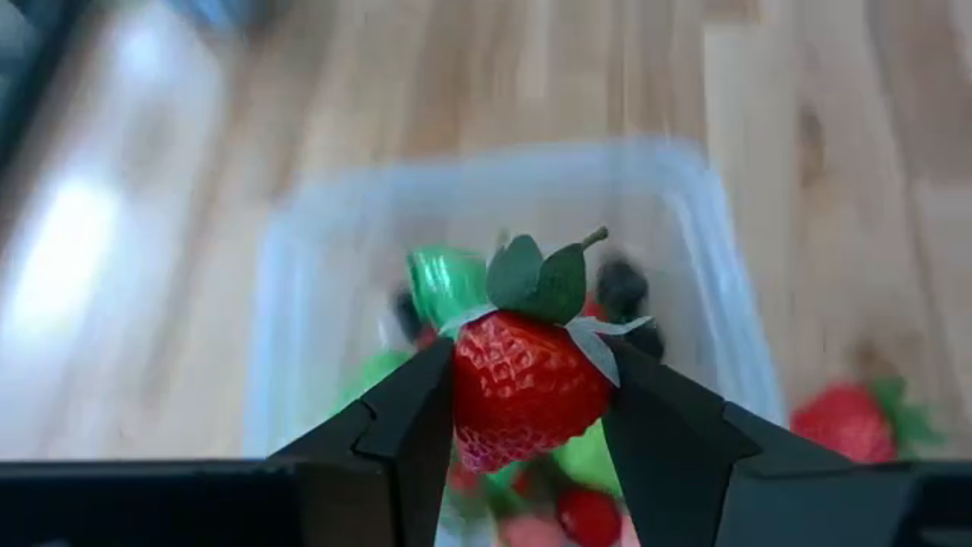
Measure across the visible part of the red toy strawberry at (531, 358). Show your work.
Physical size ≈ 4.2 cm
Edge pixels: (528, 236), (534, 457)
Size in the image = √((534 − 528)² + (457 − 236)²) = 221 px
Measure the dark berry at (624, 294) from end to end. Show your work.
Physical size ≈ 2.7 cm
Edge pixels: (600, 269), (639, 309)
Size in the image = √((639 − 600)² + (309 − 269)²) = 56 px
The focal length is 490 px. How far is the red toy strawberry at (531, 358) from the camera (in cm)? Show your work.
Depth = focal length × physical size / size in the image = 490 × 4.2 / 221 = 9.3 cm
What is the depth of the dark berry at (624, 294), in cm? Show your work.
Depth = focal length × physical size / size in the image = 490 × 2.7 / 56 = 23.6 cm
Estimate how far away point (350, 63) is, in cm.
32.2
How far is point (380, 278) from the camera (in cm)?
26.8
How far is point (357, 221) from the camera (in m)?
0.282
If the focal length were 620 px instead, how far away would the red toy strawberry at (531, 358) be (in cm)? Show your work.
Depth = focal length × physical size / size in the image = 620 × 4.2 / 221 = 11.8 cm
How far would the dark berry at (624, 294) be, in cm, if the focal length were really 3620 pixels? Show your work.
Depth = focal length × physical size / size in the image = 3620 × 2.7 / 56 = 174.5 cm
